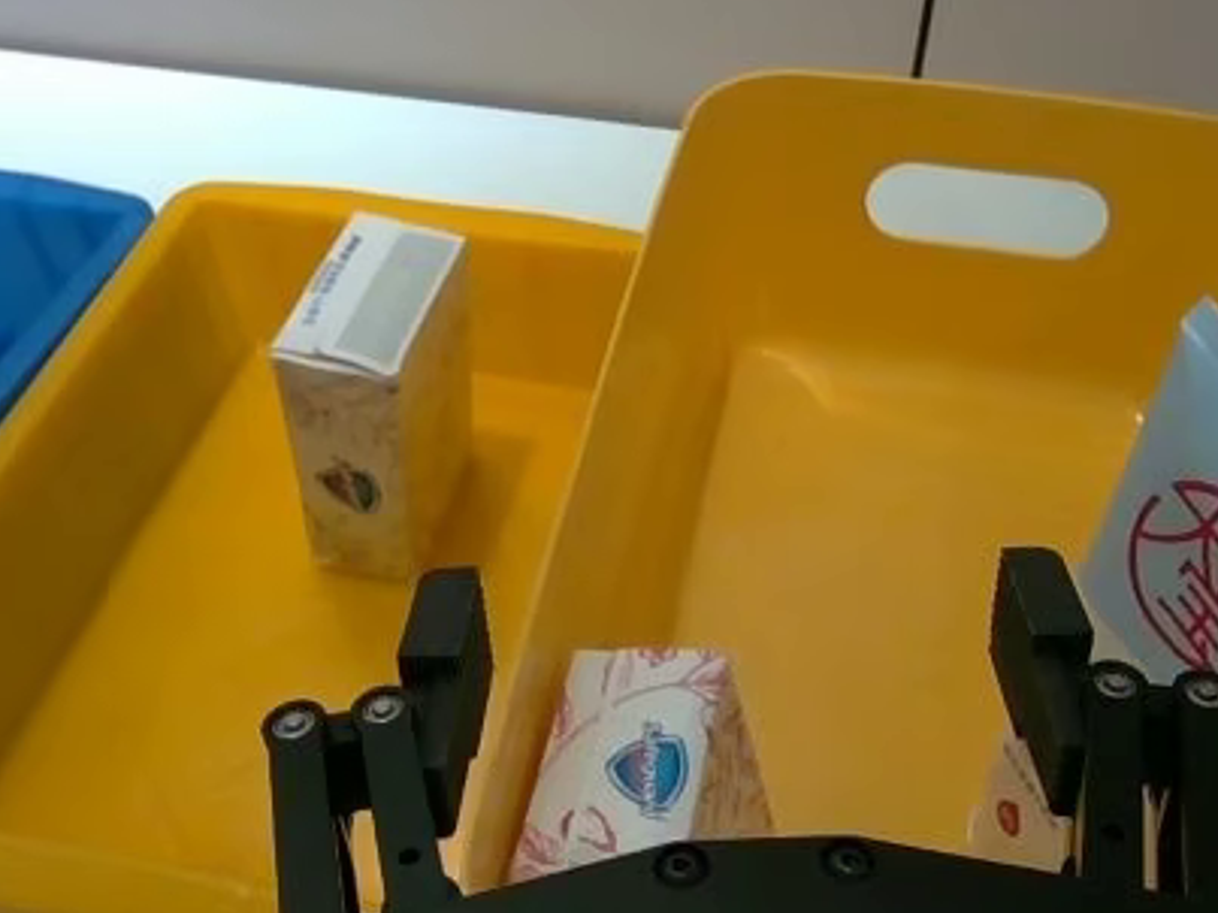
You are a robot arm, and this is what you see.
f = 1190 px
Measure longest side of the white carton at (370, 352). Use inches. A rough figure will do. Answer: roughly 4 inches
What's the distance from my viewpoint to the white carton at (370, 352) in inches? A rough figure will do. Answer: roughly 12 inches
